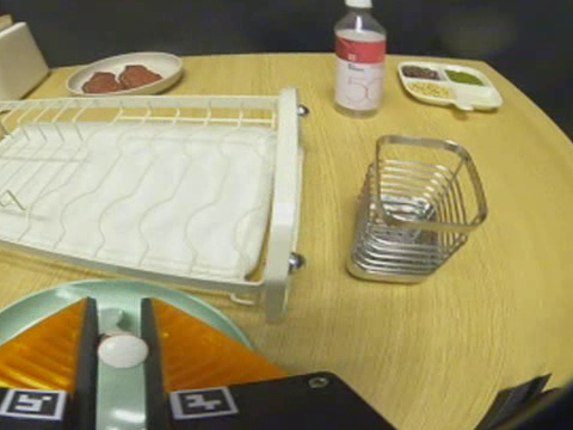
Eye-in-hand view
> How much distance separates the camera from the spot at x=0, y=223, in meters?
0.321 meters
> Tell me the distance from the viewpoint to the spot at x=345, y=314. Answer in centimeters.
30.8 centimeters
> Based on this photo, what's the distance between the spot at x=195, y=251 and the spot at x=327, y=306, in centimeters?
12.3 centimeters
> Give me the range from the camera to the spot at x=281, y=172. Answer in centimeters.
20.6 centimeters
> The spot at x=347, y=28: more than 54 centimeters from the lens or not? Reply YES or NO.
NO
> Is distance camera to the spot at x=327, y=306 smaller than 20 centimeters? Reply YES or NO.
NO
